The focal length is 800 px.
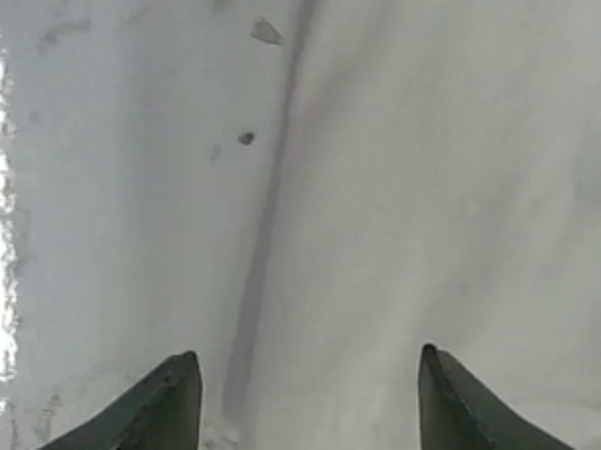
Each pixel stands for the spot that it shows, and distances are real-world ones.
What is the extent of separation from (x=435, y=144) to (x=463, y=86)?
0.022 meters

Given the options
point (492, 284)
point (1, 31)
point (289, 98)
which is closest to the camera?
point (1, 31)

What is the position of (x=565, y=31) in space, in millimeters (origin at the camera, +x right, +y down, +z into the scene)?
(90, -66, 273)

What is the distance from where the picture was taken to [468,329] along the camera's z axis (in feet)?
0.933

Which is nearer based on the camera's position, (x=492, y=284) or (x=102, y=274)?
(x=102, y=274)

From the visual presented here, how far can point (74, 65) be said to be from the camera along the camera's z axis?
24.3 cm

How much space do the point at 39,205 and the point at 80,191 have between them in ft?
0.043

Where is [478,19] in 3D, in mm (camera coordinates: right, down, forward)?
(59, -68, 266)

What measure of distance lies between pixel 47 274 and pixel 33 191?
0.027m

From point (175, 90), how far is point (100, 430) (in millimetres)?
164

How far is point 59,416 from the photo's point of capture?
267 mm

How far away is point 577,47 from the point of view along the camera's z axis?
275 mm

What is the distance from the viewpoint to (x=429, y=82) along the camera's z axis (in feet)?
0.877

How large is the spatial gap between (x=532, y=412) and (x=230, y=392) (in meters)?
0.114

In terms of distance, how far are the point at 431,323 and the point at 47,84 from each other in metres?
0.150

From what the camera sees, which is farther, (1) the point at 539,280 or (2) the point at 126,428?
(1) the point at 539,280

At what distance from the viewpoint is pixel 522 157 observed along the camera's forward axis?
0.280m

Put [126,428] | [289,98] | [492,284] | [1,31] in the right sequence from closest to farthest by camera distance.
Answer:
[126,428]
[1,31]
[289,98]
[492,284]

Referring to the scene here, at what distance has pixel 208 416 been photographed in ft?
0.912

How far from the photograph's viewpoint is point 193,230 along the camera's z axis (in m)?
0.262

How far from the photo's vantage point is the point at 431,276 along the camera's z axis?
27.7 centimetres

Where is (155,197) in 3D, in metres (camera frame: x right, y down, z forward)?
(-0.046, -0.009, 0.257)

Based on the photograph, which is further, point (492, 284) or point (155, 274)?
point (492, 284)
